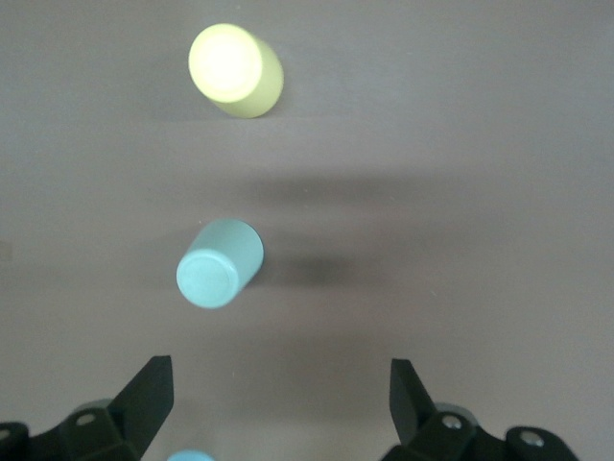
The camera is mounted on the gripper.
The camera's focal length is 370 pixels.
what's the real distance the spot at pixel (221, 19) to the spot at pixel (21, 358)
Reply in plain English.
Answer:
As the crow flies, the spot at pixel (221, 19) to the spot at pixel (21, 358) is 18.0 in.
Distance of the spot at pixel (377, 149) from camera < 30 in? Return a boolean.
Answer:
True
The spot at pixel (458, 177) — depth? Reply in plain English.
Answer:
The spot at pixel (458, 177) lies at roughly 14.8 in from the camera.
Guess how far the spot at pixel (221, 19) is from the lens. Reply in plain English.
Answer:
From the lens, the spot at pixel (221, 19) is about 13.6 in away.
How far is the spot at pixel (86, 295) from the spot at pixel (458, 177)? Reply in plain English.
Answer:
As the crow flies, the spot at pixel (86, 295) to the spot at pixel (458, 177) is 16.9 in.
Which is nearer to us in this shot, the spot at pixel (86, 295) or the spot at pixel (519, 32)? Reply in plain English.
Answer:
Between the spot at pixel (519, 32) and the spot at pixel (86, 295), the nearer to the camera turns out to be the spot at pixel (519, 32).
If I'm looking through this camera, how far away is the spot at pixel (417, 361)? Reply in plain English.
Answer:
The range from the camera to the spot at pixel (417, 361) is 17.0 in.
